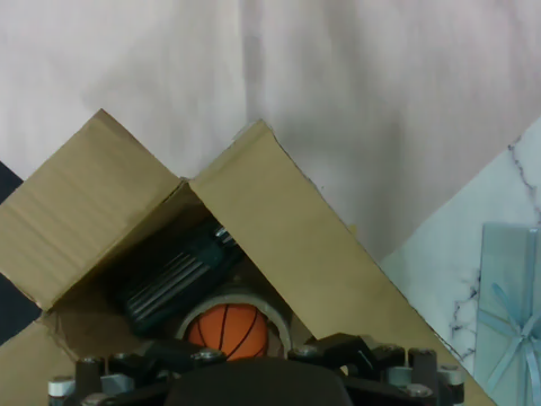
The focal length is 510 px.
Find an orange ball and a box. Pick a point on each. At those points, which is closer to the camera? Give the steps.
Orange ball: at (229, 328), depth ≈ 36.7 cm
Box: at (103, 196), depth ≈ 27.4 cm
Compare the depths: 27.4 < 36.7
Closer: box
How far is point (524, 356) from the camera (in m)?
0.354
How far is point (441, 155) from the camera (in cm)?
42.7
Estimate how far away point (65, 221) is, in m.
0.274
